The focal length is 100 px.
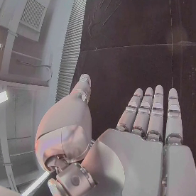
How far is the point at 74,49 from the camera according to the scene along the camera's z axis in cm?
118.8

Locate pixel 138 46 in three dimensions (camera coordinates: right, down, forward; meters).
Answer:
(0.325, -0.327, 0.677)

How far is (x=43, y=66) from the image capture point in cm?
164.7

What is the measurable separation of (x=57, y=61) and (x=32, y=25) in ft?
2.566

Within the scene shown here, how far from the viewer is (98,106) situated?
90.2 centimetres

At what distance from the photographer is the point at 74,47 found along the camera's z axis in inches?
46.95

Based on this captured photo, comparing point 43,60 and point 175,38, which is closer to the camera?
point 175,38

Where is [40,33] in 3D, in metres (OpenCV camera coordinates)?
(-1.144, -0.923, 1.530)

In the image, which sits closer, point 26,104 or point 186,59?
point 186,59

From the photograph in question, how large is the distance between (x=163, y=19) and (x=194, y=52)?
327 millimetres

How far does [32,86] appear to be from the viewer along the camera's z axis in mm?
1580

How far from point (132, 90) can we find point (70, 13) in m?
1.463

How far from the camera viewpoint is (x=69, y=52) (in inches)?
49.21

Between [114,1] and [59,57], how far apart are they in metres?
1.023

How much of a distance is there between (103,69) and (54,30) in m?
1.319

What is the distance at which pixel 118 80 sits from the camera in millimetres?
791

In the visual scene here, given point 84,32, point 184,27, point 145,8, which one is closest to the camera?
point 184,27

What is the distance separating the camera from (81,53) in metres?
1.061

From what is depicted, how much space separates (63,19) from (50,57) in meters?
0.588

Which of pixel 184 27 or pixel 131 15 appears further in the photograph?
pixel 131 15

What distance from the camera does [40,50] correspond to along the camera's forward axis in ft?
5.370

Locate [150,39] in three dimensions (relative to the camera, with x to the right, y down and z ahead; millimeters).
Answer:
(410, -359, 615)

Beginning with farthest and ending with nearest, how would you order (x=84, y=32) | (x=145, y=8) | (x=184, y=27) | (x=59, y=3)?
(x=59, y=3) > (x=84, y=32) > (x=145, y=8) > (x=184, y=27)
